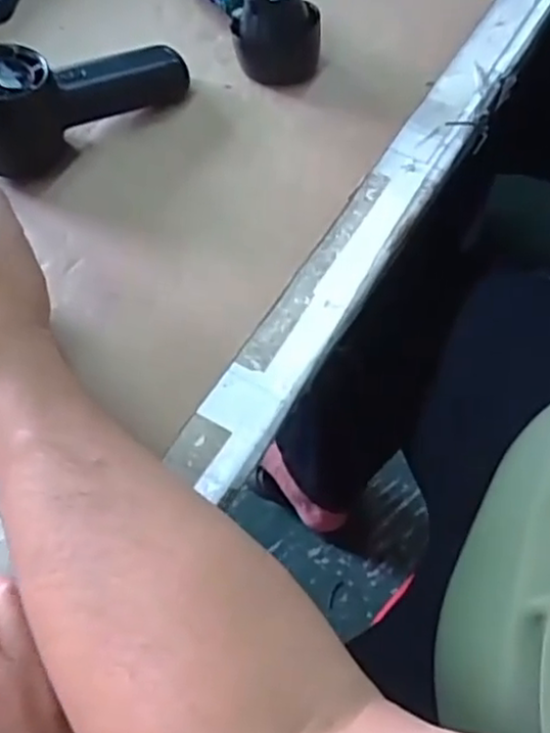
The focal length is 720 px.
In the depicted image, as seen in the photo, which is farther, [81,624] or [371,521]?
[371,521]

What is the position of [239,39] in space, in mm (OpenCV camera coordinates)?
(-24, -225, 489)

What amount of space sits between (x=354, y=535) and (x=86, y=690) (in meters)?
0.86

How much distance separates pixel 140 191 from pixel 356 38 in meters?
0.21

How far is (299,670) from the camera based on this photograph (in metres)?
0.26

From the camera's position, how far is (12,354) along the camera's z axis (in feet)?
1.14

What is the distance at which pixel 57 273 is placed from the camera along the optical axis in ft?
1.45

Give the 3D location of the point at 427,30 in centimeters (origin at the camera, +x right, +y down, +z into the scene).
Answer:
(11.6, -25.4, 53.7)

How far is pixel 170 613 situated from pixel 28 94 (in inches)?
13.03

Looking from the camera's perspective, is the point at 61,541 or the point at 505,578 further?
the point at 505,578

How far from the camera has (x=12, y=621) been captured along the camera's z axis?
29.5 cm

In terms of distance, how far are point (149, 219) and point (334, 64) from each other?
18.1cm

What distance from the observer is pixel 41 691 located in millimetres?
287

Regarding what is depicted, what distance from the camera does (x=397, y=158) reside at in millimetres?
465

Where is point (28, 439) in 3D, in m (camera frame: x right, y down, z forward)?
(-0.107, 0.031, 0.314)

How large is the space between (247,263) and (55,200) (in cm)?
13.8

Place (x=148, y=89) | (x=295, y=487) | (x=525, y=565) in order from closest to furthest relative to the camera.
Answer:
(x=525, y=565) < (x=148, y=89) < (x=295, y=487)

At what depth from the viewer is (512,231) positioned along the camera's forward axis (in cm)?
120.2

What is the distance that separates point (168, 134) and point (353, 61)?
146 mm

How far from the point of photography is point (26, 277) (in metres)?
0.37

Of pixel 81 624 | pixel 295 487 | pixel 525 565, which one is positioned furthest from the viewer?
pixel 295 487

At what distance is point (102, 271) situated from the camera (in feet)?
1.43
